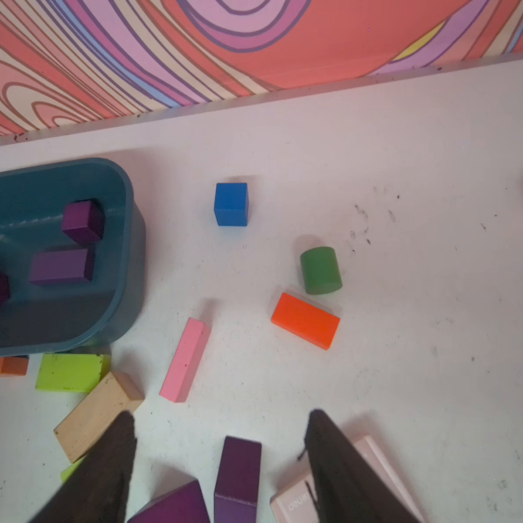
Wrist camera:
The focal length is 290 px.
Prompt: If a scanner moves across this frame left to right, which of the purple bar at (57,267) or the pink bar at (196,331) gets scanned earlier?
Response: the purple bar

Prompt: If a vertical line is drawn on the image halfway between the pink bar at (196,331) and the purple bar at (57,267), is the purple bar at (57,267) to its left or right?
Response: left

